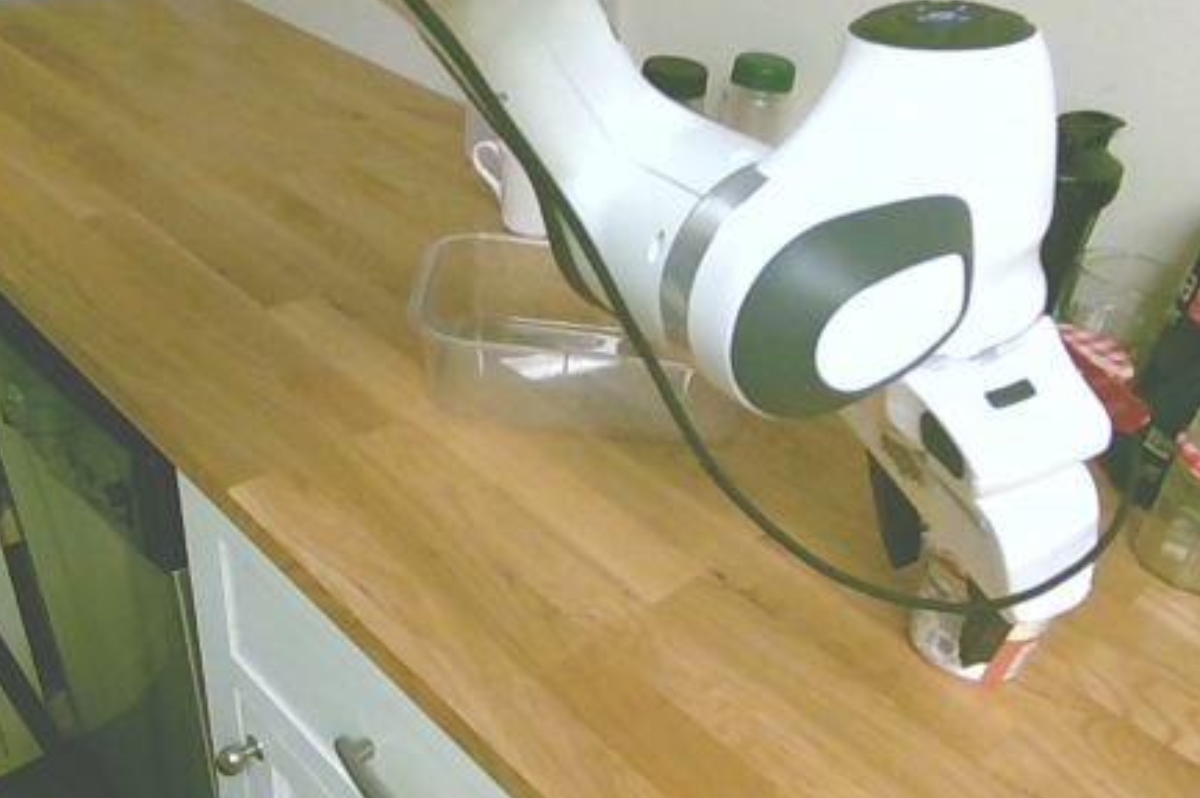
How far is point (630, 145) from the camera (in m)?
0.458
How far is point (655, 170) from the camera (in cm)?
44.5
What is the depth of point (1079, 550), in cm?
47.2
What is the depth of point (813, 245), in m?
0.384
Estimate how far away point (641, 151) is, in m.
0.455
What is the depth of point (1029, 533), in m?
0.463
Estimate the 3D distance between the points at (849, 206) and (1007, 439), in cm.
13.1
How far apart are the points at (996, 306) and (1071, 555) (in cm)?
11.4
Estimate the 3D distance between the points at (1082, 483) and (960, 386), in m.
0.065
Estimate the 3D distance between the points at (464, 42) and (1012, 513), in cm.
29.2
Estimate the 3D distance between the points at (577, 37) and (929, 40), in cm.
12.8
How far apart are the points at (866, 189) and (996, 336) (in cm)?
10.9
